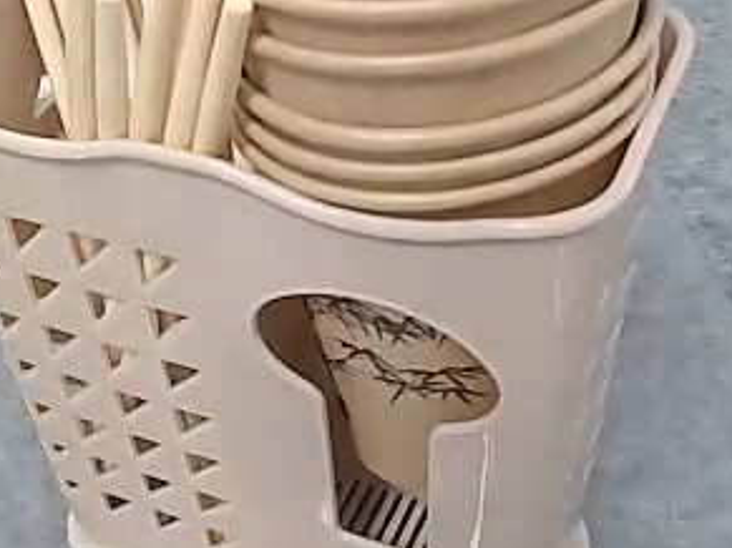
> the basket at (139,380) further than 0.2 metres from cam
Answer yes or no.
yes
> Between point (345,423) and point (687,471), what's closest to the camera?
point (345,423)
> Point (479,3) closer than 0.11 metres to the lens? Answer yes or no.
no
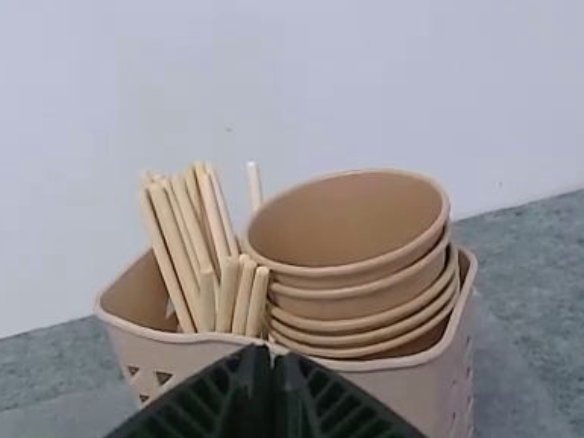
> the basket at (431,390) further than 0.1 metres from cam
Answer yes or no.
yes
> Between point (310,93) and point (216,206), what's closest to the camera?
point (216,206)
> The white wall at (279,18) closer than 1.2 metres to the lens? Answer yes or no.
yes
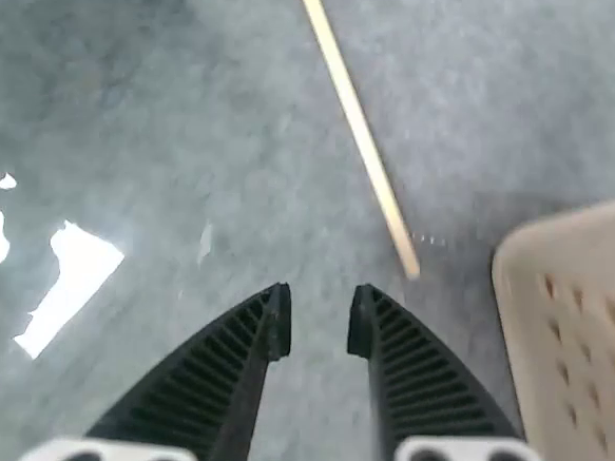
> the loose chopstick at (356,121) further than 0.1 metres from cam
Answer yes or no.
yes
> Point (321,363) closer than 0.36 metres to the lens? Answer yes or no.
yes
